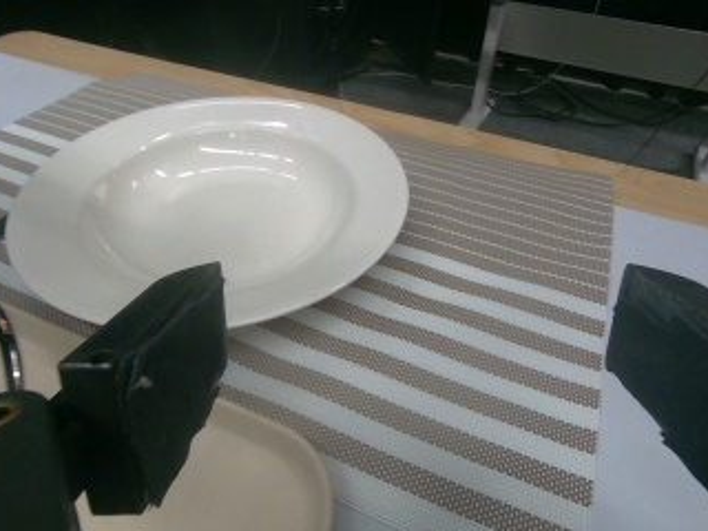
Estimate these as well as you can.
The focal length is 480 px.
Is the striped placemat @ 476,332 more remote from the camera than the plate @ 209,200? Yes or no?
no
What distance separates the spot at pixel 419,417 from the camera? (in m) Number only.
0.210
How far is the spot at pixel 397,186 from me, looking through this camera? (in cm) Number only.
27.6
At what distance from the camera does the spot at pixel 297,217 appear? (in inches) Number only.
11.6
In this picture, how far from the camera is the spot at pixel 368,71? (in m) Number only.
1.975
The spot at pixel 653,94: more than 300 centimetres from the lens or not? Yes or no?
no
